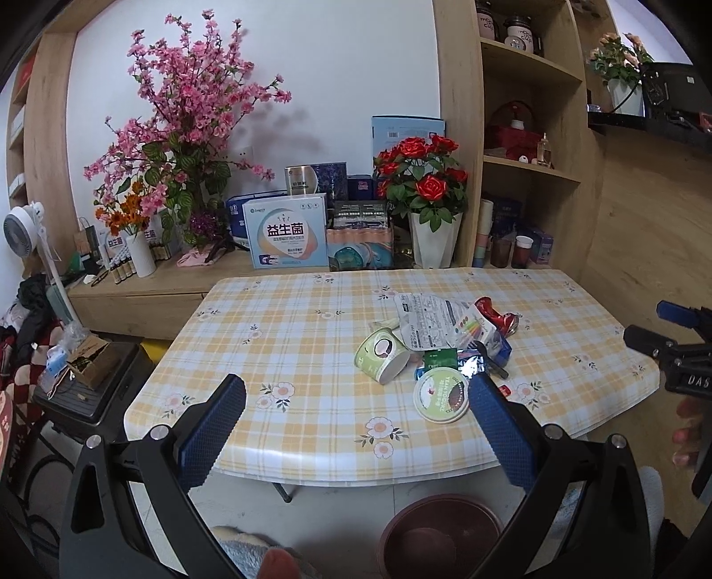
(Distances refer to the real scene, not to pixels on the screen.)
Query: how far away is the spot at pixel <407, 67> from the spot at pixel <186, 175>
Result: about 0.941 m
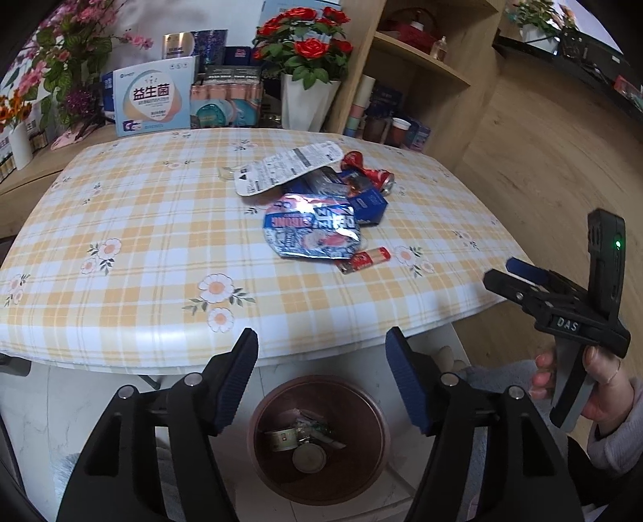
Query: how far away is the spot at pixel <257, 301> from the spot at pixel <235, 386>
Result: about 0.175 m
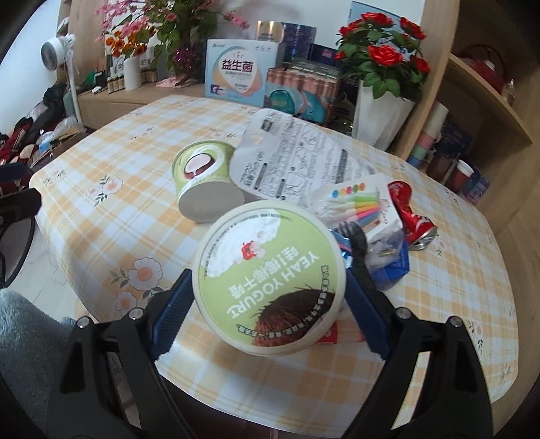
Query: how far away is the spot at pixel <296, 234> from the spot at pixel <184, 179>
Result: about 0.134 m
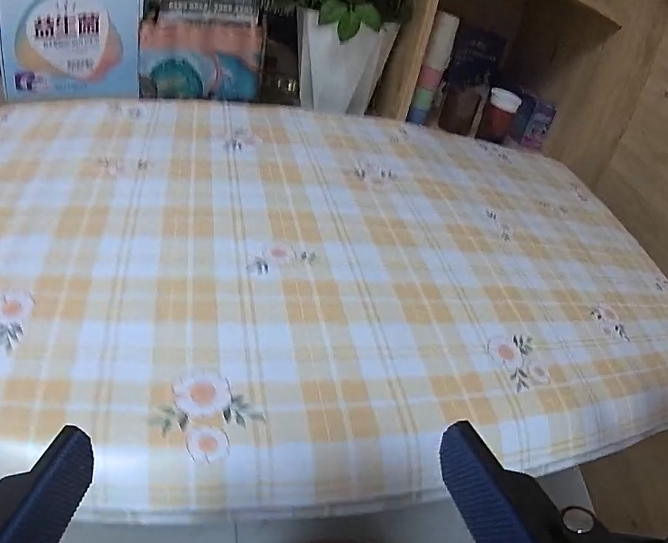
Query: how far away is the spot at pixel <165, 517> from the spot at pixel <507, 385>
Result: about 0.290 m
